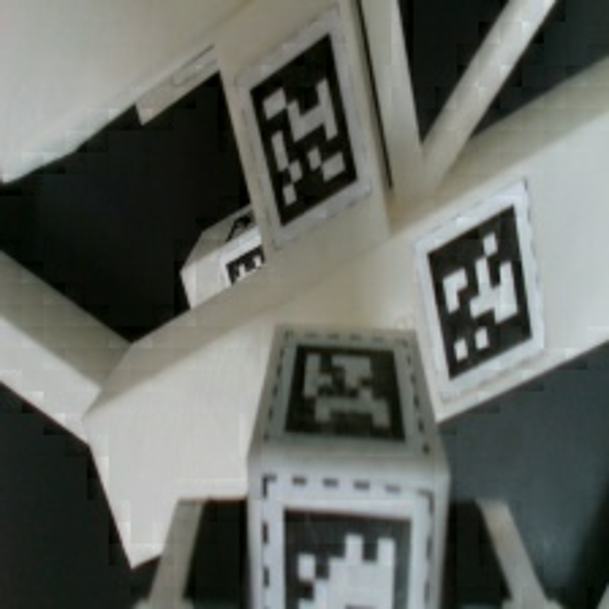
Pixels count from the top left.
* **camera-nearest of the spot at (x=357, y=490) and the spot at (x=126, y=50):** the spot at (x=357, y=490)
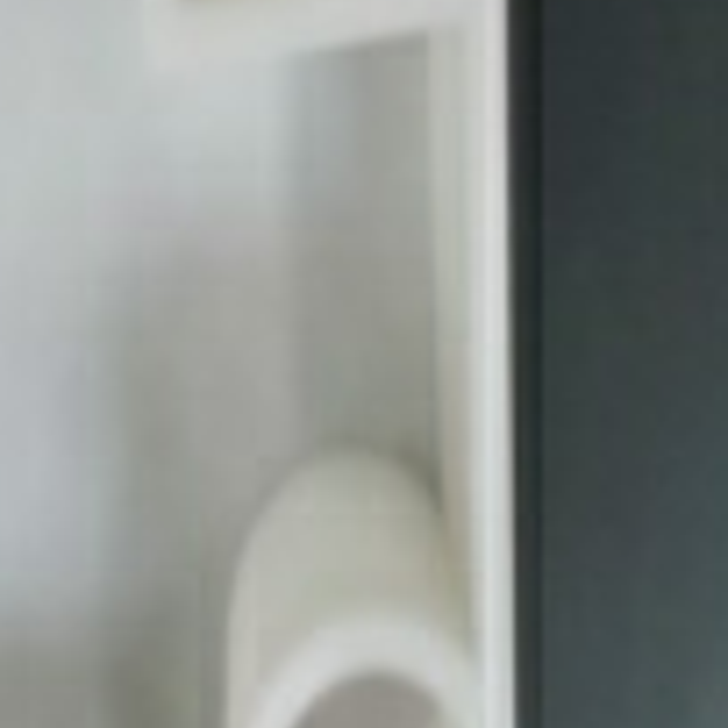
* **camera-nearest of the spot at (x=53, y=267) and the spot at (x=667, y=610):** the spot at (x=53, y=267)
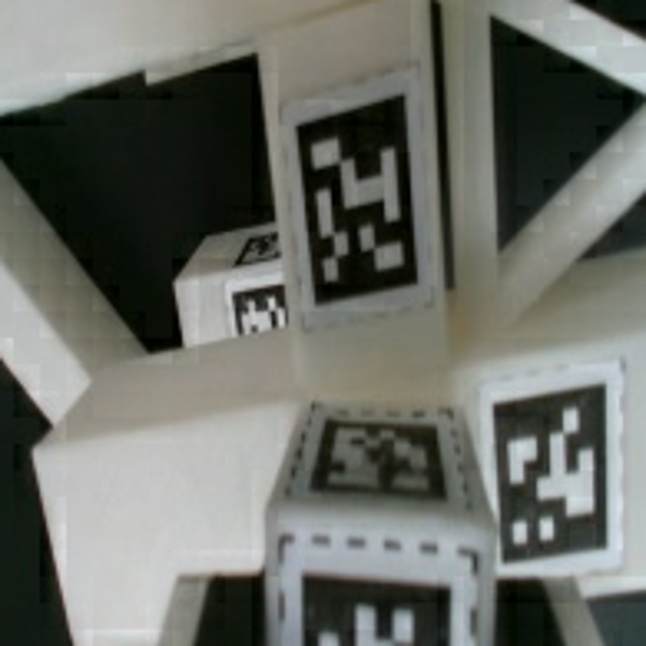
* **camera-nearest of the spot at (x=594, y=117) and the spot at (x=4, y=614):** the spot at (x=594, y=117)
